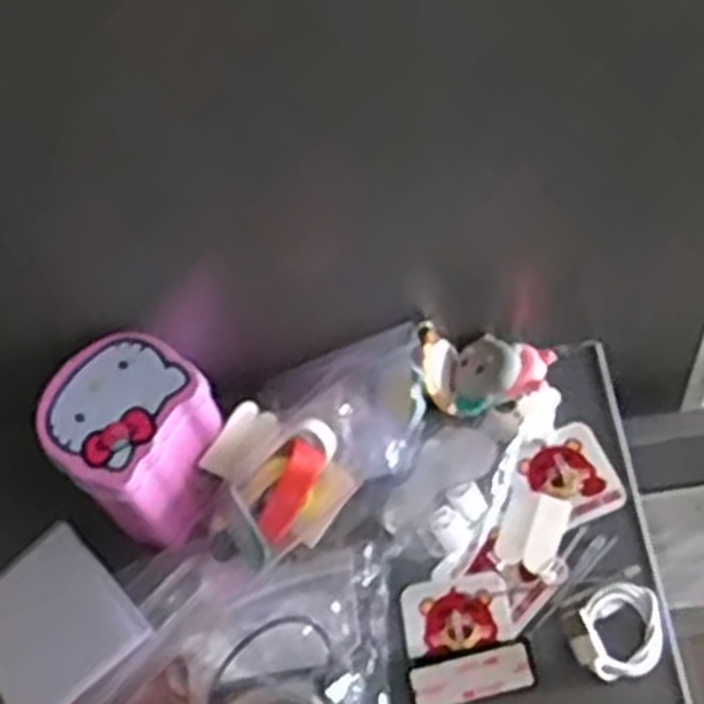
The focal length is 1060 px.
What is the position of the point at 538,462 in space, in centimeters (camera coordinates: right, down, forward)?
(10.2, 6.1, 57.7)

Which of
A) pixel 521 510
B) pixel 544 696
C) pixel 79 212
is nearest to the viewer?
pixel 544 696

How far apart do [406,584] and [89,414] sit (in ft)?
0.605

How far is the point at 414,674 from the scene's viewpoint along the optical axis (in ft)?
1.736

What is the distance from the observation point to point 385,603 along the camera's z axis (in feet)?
1.799

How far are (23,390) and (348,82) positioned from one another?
0.877ft

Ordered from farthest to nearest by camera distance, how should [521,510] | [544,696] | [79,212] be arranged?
[79,212]
[521,510]
[544,696]

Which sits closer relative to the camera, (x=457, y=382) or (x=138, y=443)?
(x=138, y=443)

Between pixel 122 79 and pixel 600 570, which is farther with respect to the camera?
pixel 122 79

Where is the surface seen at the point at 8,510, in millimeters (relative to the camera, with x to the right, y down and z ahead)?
(-203, 94, 633)

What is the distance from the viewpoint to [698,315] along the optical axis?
596mm

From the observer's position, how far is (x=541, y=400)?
1.935 feet

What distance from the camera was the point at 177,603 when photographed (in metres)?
0.547

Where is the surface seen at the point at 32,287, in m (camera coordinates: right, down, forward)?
(-0.189, -0.038, 0.637)

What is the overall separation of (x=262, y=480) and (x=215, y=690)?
0.105 metres

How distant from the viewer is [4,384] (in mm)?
637

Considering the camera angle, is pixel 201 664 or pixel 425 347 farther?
pixel 425 347

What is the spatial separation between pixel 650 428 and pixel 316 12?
0.307 m

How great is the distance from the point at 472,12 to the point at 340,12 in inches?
2.90

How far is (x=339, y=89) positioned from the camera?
56.6 cm

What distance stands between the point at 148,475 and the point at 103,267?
167 mm

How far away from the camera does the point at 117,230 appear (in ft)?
2.073

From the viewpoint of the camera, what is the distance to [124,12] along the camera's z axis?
0.581m
